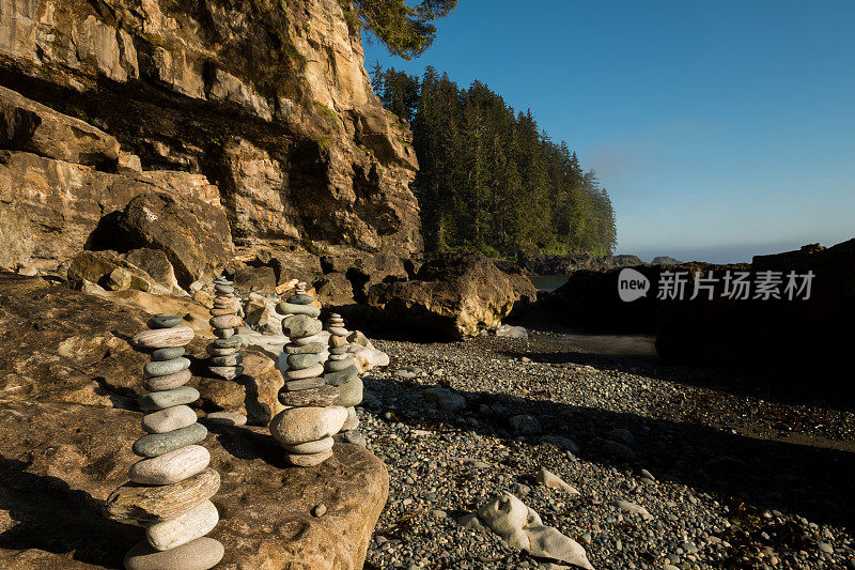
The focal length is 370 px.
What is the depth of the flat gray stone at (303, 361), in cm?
360.0
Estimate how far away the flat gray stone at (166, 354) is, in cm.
294.5
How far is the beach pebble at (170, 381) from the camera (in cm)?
279.9
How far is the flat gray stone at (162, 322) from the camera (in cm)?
305.5
